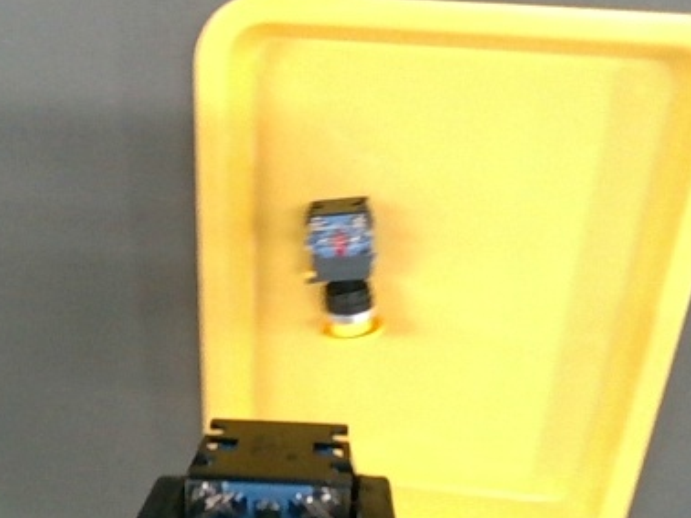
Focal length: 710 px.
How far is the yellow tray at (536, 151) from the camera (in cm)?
38.4
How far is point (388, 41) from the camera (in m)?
0.36
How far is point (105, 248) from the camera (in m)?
0.44
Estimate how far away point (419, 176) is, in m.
0.39
